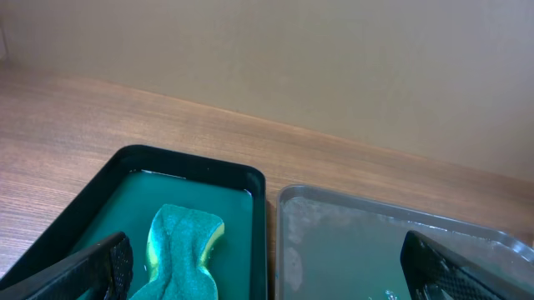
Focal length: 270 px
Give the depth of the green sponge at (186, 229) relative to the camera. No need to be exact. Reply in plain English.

Along the camera's viewing axis, the green sponge at (186, 229) is 26 centimeters out.

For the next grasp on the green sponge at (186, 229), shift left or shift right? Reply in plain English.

To bring the tool in line with the green sponge at (186, 229), nudge it left.

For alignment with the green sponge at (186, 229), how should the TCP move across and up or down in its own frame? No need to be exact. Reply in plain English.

To line the gripper up with the green sponge at (186, 229) in its own frame, it should move 8 centimeters to the left and 11 centimeters down.

